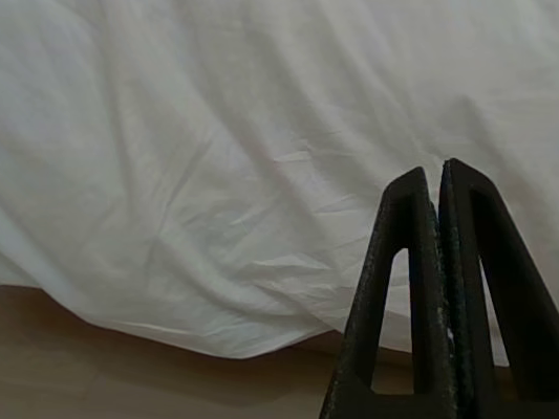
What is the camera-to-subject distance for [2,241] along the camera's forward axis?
67.6 cm

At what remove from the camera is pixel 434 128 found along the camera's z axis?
1.622ft

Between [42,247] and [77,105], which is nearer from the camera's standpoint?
[77,105]

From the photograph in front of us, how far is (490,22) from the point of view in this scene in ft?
1.56

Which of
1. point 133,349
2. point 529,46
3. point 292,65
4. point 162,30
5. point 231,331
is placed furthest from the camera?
point 133,349

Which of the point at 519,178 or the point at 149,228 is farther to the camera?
the point at 149,228

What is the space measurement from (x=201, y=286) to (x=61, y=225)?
0.14 metres

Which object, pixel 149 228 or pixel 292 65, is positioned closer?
pixel 292 65

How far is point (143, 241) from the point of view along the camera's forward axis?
0.61 meters

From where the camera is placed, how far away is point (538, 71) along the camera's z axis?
462mm

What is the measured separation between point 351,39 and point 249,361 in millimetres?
523

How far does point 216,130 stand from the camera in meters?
0.58

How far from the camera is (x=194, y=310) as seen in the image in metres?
0.64

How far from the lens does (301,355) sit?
0.90m

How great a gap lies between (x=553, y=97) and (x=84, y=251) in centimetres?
41.9

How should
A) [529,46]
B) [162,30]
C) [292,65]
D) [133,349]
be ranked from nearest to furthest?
1. [529,46]
2. [292,65]
3. [162,30]
4. [133,349]

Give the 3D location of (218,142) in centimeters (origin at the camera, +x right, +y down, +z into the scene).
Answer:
(-4.8, -5.5, 57.9)

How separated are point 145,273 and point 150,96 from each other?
0.15 meters

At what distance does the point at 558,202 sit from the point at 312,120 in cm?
19.8

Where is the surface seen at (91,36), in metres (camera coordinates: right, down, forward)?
(-0.151, -0.142, 0.587)

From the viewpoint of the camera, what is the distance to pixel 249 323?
25.44 inches

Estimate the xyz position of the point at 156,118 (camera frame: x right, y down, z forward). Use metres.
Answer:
(-0.098, -0.074, 0.583)

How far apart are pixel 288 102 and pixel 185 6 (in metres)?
0.11
